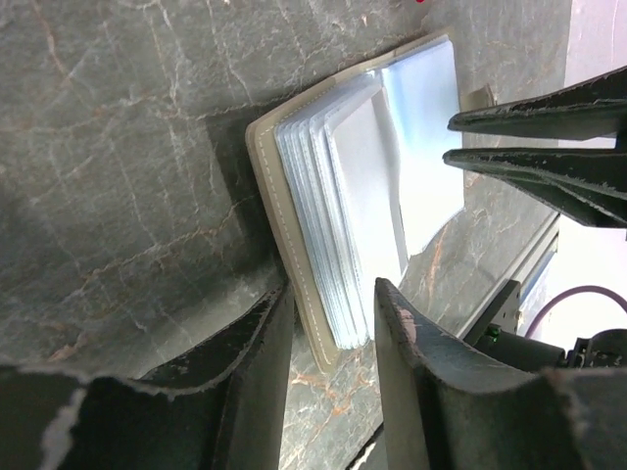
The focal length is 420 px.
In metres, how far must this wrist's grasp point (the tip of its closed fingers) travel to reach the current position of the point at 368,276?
0.02

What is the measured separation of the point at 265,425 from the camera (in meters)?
0.09

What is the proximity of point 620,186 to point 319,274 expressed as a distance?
10.9 cm

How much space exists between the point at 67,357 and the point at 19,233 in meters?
0.03

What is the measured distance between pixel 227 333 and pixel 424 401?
5.2cm

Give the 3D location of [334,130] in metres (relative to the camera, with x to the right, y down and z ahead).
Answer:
(0.007, -0.033, 0.134)

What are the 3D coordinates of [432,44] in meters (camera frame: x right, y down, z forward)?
(0.059, -0.094, 0.204)

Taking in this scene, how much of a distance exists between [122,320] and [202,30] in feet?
0.28

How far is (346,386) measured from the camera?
0.698 feet

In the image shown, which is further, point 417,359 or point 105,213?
point 105,213

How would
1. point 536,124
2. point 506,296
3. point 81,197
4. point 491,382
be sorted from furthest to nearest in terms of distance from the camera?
1. point 506,296
2. point 536,124
3. point 81,197
4. point 491,382

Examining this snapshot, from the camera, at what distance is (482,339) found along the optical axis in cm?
34.0

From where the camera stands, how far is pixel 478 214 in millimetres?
317

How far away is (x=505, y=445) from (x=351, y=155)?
0.12 meters

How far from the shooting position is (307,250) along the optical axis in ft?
0.51

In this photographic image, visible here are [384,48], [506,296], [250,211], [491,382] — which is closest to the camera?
[491,382]

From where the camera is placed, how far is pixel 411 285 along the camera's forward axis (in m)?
0.25

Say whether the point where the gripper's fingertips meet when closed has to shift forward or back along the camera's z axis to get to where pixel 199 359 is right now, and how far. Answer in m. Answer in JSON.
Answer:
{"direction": "back", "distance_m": 0.067}

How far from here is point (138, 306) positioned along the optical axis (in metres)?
0.12

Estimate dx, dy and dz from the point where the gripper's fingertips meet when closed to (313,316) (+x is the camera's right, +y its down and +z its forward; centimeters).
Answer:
(-0.6, 1.3, 1.6)

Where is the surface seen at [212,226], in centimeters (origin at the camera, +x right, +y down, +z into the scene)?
(-3.2, -0.3, 13.7)

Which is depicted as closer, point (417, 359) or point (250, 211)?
point (417, 359)

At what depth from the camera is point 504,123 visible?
0.17m

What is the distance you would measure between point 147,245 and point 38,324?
3.2cm

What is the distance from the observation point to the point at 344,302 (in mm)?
164

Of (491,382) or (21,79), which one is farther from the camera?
(21,79)

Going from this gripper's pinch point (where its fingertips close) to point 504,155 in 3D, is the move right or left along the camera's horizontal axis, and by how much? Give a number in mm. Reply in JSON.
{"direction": "right", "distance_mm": 70}
